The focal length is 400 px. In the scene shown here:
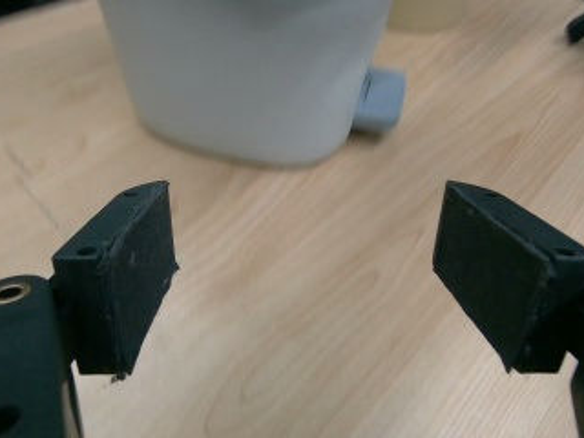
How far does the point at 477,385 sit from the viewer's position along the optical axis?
0.651 feet

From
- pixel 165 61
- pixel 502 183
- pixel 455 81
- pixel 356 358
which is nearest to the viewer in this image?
pixel 356 358

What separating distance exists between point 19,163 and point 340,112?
23.3 cm

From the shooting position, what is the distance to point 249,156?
0.926 ft

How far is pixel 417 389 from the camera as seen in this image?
0.642 ft

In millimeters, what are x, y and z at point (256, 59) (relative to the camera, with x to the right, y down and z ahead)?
(-20, -90, 223)

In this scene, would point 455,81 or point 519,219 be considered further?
point 455,81

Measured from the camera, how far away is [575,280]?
0.073 meters

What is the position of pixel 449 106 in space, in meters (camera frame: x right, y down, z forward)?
(0.138, -0.099, 0.352)

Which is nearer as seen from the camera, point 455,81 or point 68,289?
point 68,289

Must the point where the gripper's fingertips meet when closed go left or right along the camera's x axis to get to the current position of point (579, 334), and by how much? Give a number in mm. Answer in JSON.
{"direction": "right", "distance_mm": 46}

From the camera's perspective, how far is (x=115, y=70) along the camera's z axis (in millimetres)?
365

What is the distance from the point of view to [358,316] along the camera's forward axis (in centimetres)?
22.0

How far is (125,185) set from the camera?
0.891ft

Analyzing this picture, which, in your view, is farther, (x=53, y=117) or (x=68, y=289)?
(x=53, y=117)

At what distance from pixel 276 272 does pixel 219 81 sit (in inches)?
4.78

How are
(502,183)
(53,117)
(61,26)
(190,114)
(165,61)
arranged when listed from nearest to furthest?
(165,61) < (190,114) < (502,183) < (53,117) < (61,26)

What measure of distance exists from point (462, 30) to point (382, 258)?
13.41 inches

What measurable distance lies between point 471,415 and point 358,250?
0.104 metres

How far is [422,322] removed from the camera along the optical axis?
8.63 inches

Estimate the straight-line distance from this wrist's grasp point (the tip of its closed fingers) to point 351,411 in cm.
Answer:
11.9

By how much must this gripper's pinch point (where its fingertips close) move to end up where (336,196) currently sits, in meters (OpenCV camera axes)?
(0.024, -0.018, 0.164)

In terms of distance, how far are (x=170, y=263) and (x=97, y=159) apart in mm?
223

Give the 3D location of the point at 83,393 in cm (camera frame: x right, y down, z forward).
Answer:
(-10.1, 8.4, 18.6)

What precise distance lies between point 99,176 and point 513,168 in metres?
0.305

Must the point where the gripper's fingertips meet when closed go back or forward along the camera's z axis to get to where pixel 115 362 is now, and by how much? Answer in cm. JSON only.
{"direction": "back", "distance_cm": 3.7}

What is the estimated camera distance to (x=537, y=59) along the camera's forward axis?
41.5 centimetres
